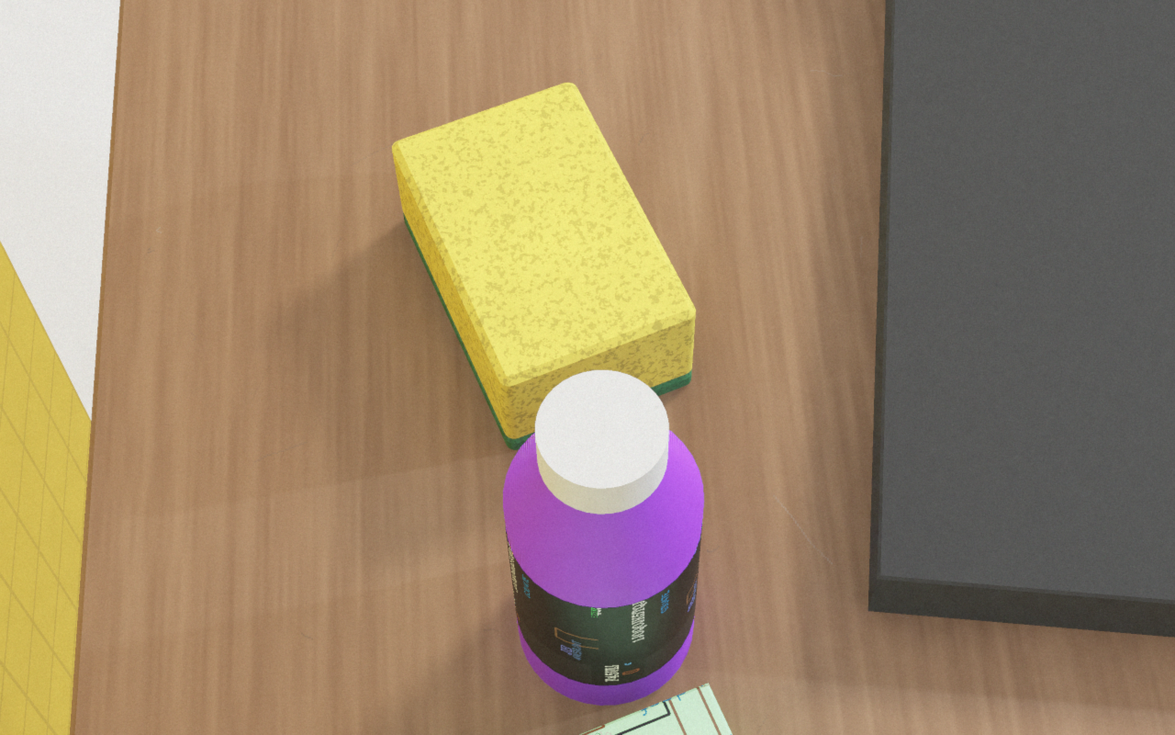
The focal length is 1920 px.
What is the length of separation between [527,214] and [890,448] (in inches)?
4.79

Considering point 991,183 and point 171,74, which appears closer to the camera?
point 991,183

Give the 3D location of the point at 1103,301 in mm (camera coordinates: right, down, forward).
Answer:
(147, -19, 547)

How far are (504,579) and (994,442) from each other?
0.460ft

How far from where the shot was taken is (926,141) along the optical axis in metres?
0.576

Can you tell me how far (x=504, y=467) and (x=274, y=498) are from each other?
0.216 feet

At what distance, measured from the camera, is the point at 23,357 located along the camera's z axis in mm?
983

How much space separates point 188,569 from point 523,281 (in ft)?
0.405

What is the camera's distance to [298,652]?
0.523m

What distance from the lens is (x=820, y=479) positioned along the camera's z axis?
54.7 centimetres

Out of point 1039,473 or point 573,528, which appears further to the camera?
point 1039,473

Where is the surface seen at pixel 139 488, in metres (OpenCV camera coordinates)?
(-0.128, 0.035, 0.549)

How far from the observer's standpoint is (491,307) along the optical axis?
0.530 meters

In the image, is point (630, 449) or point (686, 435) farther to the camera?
point (686, 435)

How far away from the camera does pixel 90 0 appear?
1.511 m

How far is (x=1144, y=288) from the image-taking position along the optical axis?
54.9 cm

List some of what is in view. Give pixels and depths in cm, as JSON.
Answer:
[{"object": "sponge", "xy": [542, 254], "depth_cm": 53.9}]

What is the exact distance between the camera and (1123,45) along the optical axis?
1.946 ft
